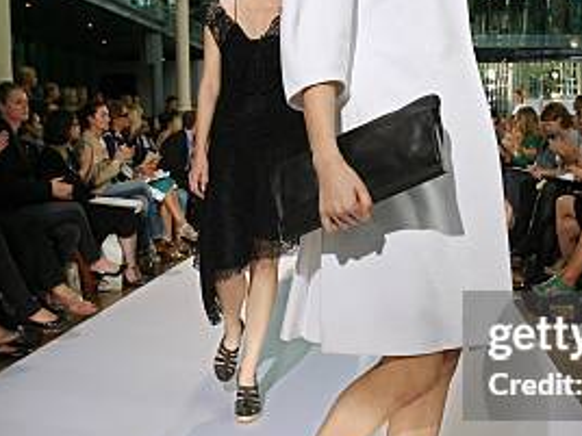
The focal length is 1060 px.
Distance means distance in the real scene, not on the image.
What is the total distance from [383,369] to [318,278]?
22 cm

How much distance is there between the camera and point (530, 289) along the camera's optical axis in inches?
266

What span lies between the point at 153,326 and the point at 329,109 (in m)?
4.12

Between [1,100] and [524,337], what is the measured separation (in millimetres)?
3171

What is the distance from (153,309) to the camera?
255 inches

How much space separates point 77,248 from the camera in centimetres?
646

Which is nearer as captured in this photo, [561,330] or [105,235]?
[561,330]

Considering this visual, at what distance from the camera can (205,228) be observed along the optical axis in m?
4.03

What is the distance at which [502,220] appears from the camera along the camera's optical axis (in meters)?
2.01

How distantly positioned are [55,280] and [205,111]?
2.45 m

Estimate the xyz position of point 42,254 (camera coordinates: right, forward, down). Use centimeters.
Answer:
(-138, 599, 21)

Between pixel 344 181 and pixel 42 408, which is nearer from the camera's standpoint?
pixel 344 181

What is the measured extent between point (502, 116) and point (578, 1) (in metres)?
2.36

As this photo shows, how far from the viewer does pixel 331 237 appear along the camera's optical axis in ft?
6.57

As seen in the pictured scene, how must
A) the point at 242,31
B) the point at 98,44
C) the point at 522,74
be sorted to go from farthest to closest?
the point at 98,44 → the point at 522,74 → the point at 242,31

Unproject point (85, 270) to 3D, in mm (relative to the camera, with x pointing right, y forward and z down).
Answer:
(-1265, 6636, 322)

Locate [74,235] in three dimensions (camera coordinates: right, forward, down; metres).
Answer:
(-1.29, 6.41, 0.10)

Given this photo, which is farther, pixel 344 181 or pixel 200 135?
pixel 200 135

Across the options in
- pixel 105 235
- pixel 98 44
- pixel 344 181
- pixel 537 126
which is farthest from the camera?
pixel 98 44

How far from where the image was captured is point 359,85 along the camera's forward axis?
198 centimetres

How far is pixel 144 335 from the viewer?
5.62 metres

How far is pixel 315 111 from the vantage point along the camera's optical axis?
191 cm

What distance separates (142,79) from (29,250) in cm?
1860
